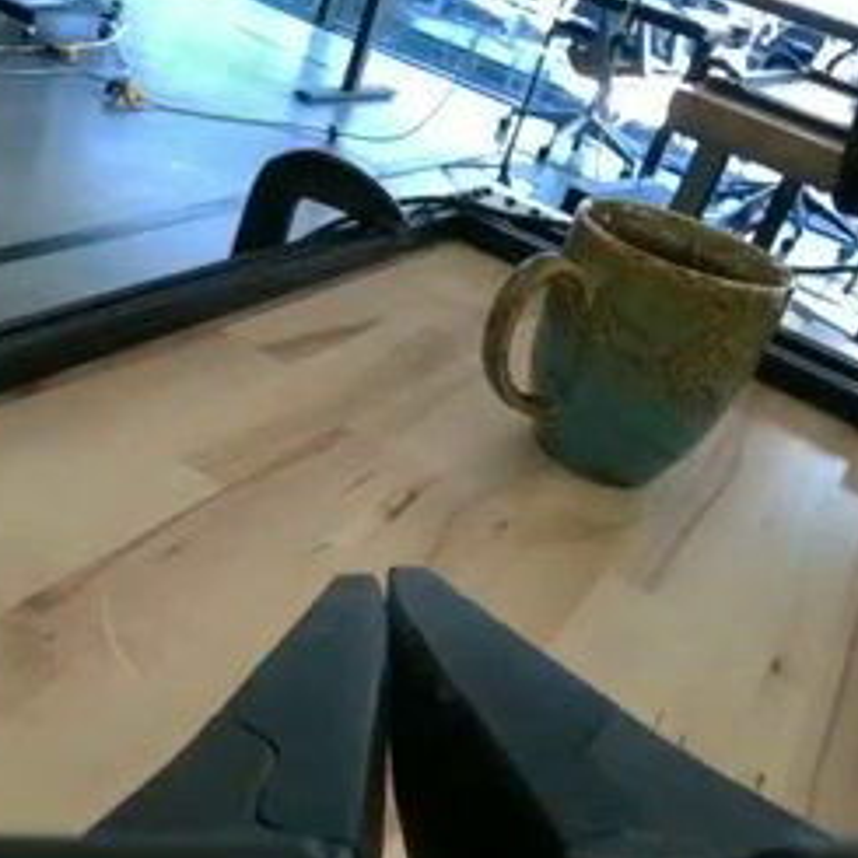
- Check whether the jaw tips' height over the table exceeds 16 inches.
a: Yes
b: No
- b
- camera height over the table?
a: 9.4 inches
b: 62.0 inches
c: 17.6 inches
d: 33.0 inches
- a
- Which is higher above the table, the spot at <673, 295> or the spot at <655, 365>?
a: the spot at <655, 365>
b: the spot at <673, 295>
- b
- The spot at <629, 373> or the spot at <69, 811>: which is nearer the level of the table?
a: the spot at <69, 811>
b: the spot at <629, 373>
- a
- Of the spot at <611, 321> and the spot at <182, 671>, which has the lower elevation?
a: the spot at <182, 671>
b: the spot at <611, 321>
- a
